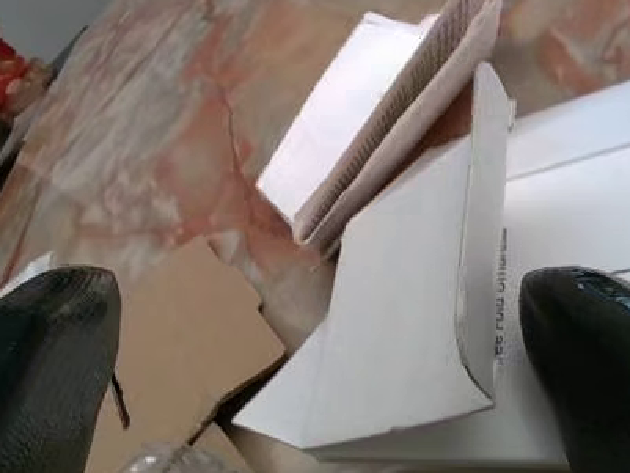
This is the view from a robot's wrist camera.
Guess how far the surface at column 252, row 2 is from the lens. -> Approximately 0.429 m.
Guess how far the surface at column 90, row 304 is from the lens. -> Approximately 0.087 m.
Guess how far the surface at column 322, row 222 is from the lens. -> Approximately 0.187 m.
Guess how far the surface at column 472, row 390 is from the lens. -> Approximately 0.088 m.
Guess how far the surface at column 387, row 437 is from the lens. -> Approximately 0.101 m.
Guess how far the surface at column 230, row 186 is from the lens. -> Approximately 0.300 m.
